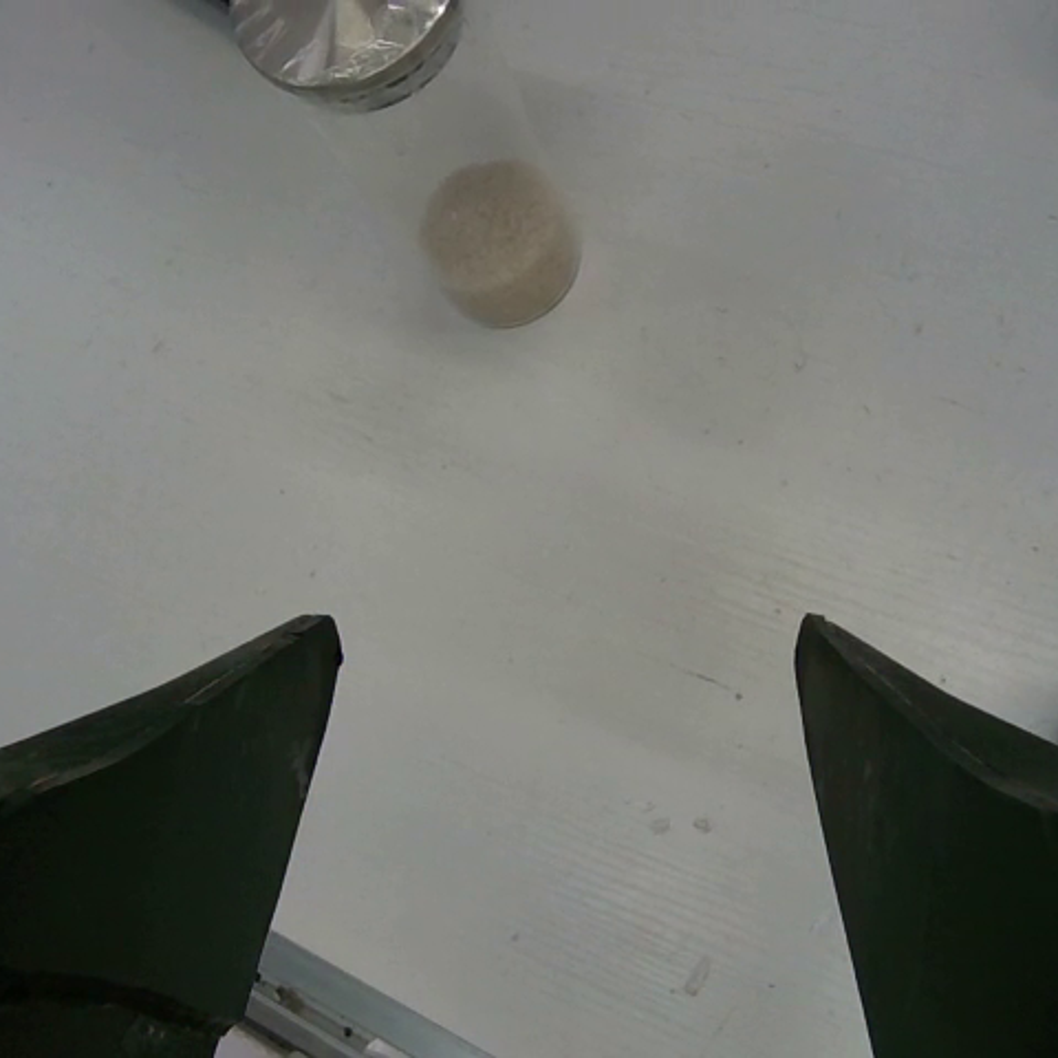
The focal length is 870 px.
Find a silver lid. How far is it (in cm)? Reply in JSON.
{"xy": [351, 54], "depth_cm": 22.8}
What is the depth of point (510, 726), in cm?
33.6
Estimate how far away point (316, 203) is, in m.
0.408
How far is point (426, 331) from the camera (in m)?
0.381
